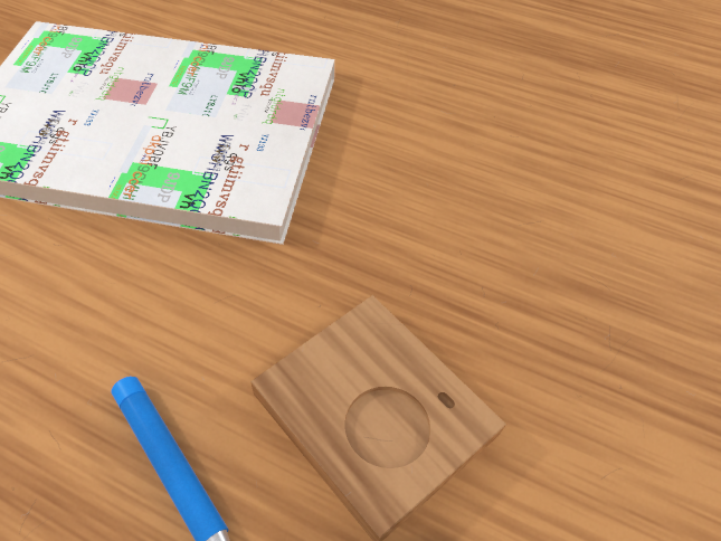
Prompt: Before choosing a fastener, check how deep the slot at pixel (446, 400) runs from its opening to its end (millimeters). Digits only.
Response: 4

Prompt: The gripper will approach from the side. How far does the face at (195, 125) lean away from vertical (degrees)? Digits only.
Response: 90

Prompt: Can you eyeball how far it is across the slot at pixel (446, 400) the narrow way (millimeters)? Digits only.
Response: 5

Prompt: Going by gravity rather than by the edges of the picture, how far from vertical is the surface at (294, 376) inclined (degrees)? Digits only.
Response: 90

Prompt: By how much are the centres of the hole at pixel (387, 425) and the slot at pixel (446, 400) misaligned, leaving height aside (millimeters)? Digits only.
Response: 32

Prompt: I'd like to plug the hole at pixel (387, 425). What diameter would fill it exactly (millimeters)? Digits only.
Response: 41

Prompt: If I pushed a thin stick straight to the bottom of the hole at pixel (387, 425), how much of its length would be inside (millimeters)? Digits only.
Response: 4

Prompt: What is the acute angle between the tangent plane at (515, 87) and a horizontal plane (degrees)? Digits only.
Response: 0

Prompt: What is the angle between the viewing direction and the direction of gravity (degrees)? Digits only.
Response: 36

